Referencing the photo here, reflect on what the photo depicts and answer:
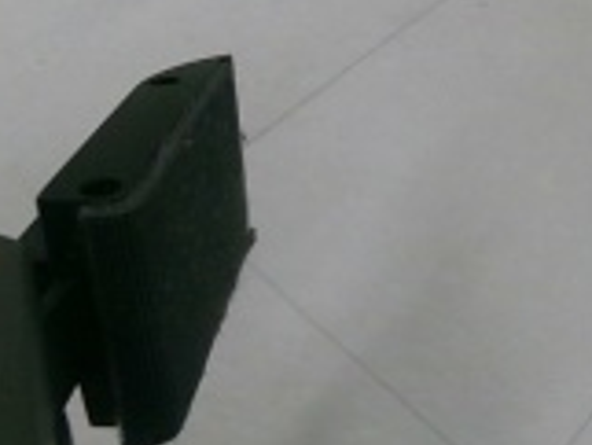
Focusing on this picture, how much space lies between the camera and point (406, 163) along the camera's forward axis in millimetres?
177

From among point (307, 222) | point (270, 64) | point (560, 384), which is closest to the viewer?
point (560, 384)

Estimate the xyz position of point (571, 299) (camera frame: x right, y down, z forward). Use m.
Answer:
(0.056, 0.016, 0.157)

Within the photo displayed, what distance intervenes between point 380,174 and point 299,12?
0.052m

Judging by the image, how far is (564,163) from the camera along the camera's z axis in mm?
174

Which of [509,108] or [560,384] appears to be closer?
[560,384]

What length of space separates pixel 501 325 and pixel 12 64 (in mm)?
126

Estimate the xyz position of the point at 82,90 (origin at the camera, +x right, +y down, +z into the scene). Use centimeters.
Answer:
(-4.8, -3.0, 19.0)

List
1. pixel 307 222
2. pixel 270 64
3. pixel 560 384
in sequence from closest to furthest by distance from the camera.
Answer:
1. pixel 560 384
2. pixel 307 222
3. pixel 270 64

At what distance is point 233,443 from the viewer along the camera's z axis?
148 mm

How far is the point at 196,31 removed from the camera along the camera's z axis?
0.651 ft

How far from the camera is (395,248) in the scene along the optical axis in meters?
0.167

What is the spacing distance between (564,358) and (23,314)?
0.110 metres

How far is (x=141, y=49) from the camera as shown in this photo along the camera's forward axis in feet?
0.643

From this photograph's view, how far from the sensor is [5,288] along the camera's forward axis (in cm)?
7.8

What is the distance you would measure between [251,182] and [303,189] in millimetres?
11

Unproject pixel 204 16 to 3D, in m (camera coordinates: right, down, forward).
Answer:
(-0.022, -0.051, 0.201)

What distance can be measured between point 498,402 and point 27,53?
13.3 centimetres

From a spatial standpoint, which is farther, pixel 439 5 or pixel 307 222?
pixel 439 5

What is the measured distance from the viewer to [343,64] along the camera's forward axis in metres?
0.191

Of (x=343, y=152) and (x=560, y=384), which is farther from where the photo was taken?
(x=343, y=152)

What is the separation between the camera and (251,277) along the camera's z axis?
0.164 metres
